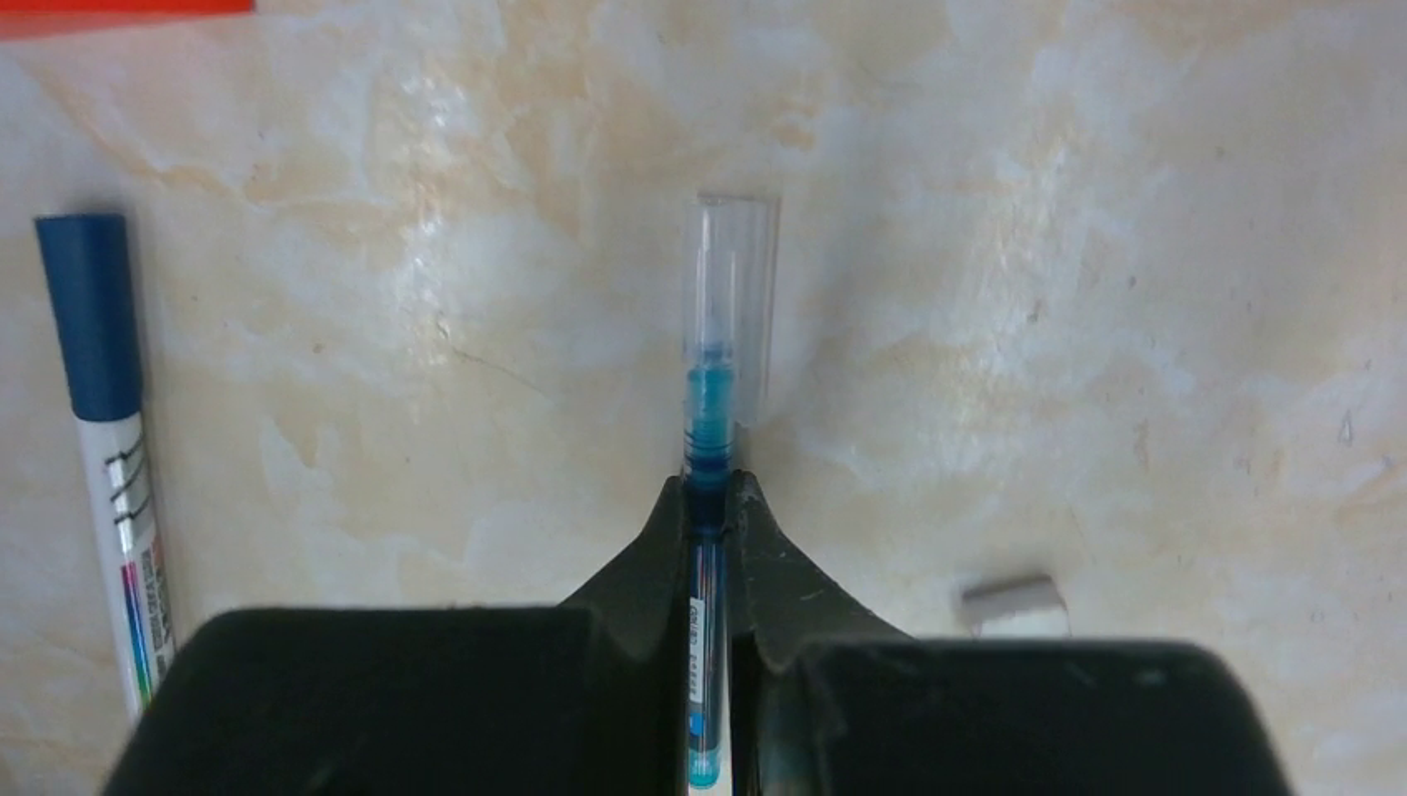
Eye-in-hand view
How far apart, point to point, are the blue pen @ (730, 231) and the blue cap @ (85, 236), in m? Approx. 0.116 m
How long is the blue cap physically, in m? Approx. 0.041 m
